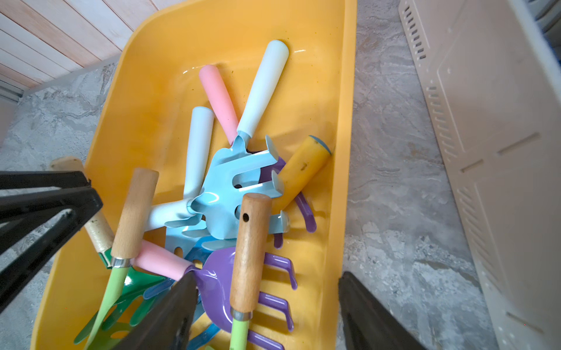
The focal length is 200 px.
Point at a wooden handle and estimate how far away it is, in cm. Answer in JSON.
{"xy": [246, 232], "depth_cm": 11.9}
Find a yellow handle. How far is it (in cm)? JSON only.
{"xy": [312, 155], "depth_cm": 15.7}
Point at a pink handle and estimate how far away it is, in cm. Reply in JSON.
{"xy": [155, 259], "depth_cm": 16.8}
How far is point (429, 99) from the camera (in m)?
0.161
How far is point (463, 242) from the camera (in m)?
0.140
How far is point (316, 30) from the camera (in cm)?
19.3
